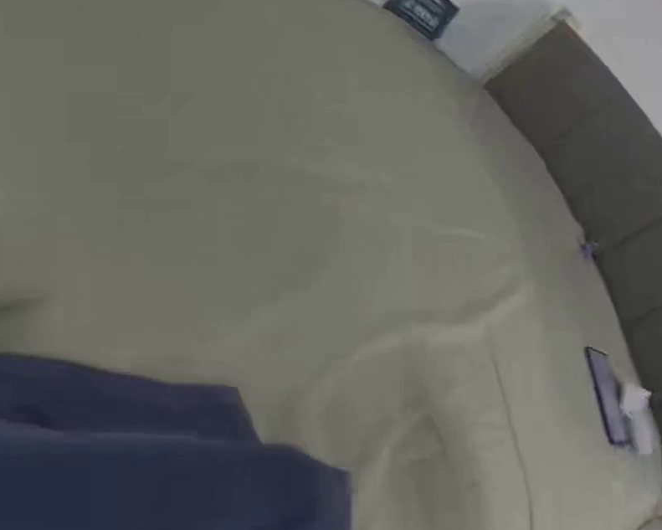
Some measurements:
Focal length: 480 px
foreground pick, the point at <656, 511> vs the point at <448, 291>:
point at <448, 291>
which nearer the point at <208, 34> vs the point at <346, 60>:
point at <208, 34>
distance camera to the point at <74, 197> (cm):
24.7
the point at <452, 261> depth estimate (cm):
50.1
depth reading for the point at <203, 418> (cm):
22.5
